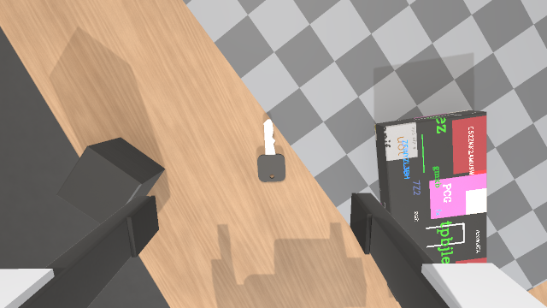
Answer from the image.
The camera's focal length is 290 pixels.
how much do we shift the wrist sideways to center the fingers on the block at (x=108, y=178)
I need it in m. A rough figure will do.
Left by 0.11 m
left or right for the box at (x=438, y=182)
Right
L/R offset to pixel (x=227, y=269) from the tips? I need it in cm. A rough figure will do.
Left by 3 cm
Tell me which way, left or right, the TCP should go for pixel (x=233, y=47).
Left
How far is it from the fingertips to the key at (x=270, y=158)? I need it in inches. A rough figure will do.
Roughly 4 in
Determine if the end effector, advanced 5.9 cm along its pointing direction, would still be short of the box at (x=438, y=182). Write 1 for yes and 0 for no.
1
